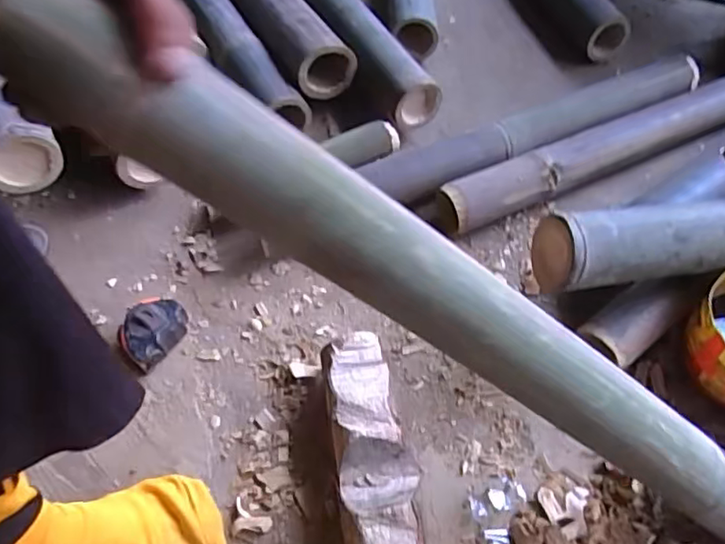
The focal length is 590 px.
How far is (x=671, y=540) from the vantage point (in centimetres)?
50.9

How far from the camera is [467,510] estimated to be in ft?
1.787

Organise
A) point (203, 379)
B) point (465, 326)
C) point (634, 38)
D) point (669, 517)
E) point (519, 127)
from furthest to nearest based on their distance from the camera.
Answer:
point (634, 38)
point (519, 127)
point (203, 379)
point (669, 517)
point (465, 326)

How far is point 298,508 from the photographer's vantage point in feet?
1.813

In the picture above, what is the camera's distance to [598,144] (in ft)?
2.290

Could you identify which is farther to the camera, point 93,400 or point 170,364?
point 170,364

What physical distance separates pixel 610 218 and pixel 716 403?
0.756ft

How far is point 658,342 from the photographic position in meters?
0.592

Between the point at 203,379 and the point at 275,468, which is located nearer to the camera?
the point at 275,468

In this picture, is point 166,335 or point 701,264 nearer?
point 701,264

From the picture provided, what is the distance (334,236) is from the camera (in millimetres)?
328

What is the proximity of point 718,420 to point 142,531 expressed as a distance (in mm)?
551

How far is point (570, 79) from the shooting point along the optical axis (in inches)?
33.77

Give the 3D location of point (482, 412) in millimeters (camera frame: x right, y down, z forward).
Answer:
(123, 143, 596)

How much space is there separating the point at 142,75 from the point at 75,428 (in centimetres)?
21.5

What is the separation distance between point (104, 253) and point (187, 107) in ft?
1.585

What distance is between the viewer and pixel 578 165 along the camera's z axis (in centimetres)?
69.1

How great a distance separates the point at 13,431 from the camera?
1.152 ft

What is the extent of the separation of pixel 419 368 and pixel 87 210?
0.464 m

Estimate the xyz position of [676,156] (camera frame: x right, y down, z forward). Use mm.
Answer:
(416, -153, 752)

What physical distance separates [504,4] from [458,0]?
2.91 inches

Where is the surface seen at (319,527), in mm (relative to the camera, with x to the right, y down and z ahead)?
(-39, 233, 544)

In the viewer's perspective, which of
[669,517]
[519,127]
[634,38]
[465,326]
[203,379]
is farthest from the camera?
[634,38]
